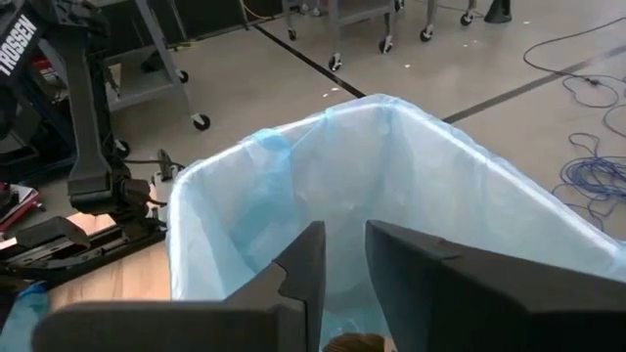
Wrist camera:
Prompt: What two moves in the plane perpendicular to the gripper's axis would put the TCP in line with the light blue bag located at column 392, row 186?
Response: 2.1 in to the right, then 1.6 in down

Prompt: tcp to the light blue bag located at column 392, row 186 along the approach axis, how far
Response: Approx. 5.7 in

